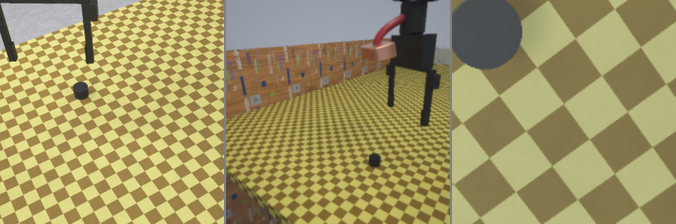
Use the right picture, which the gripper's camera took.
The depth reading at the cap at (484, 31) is 0.22m.
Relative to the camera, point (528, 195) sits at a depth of 0.26m.
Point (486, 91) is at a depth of 0.25m.
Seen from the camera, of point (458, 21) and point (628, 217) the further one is point (628, 217).
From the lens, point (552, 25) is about 0.25m away.
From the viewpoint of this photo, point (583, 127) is 0.26m away.
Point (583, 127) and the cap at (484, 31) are 0.06m apart.
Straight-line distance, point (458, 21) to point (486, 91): 0.04m.
